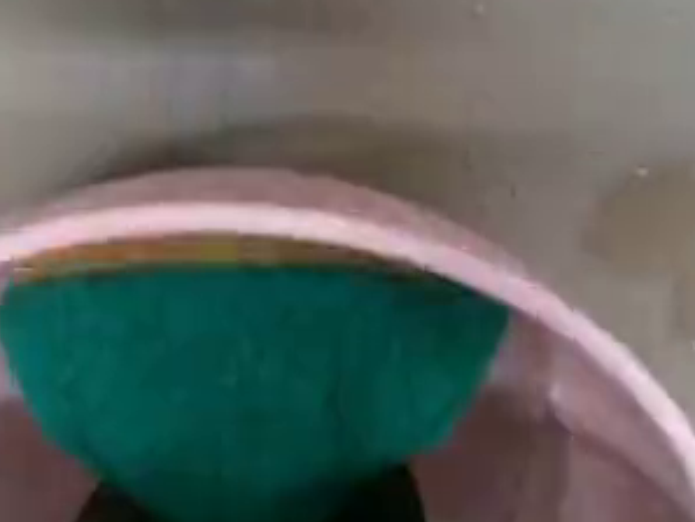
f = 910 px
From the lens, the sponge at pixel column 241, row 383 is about 12.3 cm away.
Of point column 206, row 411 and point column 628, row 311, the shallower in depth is point column 206, row 411.
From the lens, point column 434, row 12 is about 14.1 cm away.
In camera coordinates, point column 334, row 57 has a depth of 14.3 cm.
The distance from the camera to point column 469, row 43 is 14.3 cm.
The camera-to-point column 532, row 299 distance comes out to 10.6 cm.
